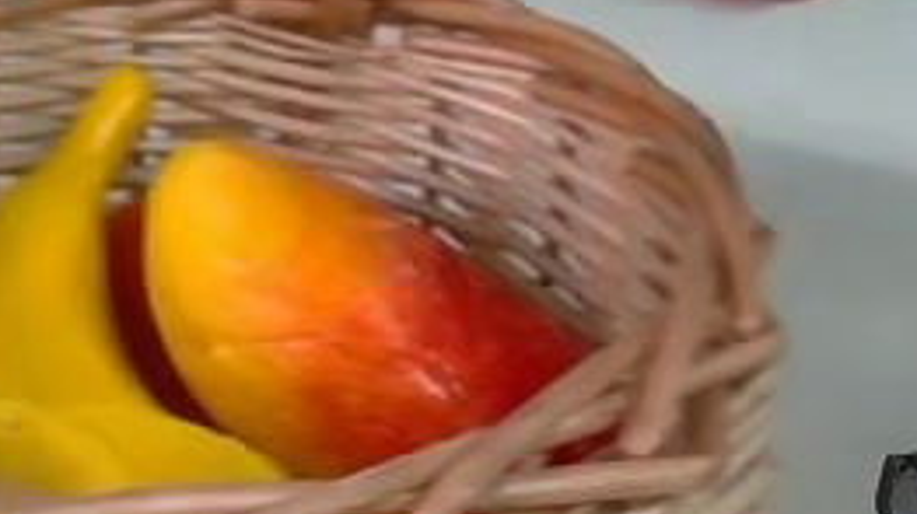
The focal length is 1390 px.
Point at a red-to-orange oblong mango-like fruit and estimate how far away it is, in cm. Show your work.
Position in the image: (337, 337)
Opposite edges: (256, 449), (402, 219)
Size in the image = √((402 - 256)² + (449 - 219)²) = 272 px
True size ≈ 5.0 cm
Depth = focal length · true size / size in the image = 1390 · 5.0 / 272 = 25.6 cm
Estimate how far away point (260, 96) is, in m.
0.302
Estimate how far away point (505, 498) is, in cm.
15.3
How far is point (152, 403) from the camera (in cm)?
25.8
